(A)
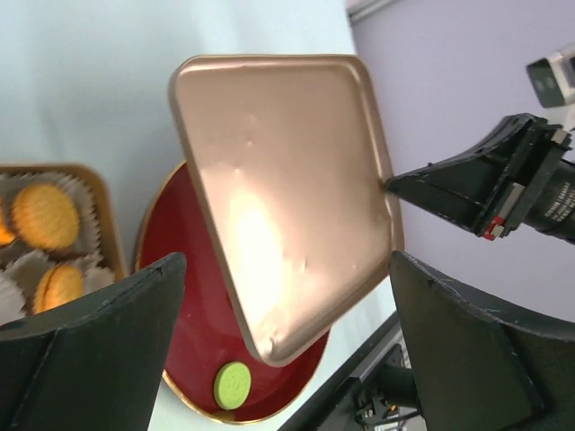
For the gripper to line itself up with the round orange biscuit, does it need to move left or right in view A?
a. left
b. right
a. left
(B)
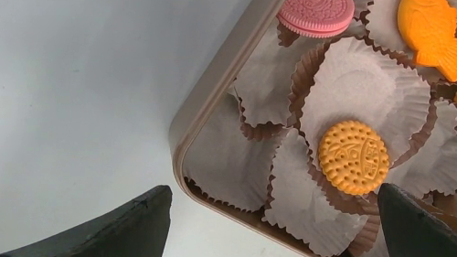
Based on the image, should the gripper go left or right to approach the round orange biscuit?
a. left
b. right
b. right
